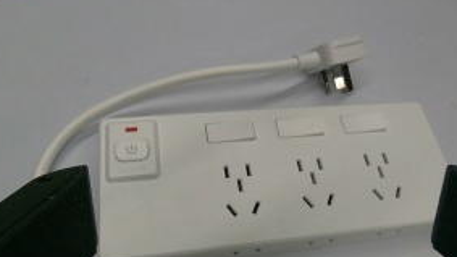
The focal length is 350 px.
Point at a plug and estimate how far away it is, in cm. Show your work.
Pixel: (325, 62)
Opposite edges: (329, 43), (338, 89)
Size in pixels = sqrt((338 - 329)**2 + (89 - 43)**2) = 47 px
Physical size ~ 3.4 cm
Depth = focal length * physical size / size in pixels = 350 * 3.4 / 47 = 25.3 cm
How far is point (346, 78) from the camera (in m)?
0.263
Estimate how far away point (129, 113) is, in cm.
23.7
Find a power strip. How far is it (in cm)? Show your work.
Pixel: (236, 185)
Opposite edges: (266, 111), (274, 251)
Size in pixels = sqrt((274 - 266)**2 + (251 - 111)**2) = 140 px
Physical size ~ 8.7 cm
Depth = focal length * physical size / size in pixels = 350 * 8.7 / 140 = 21.7 cm
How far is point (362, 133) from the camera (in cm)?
22.3
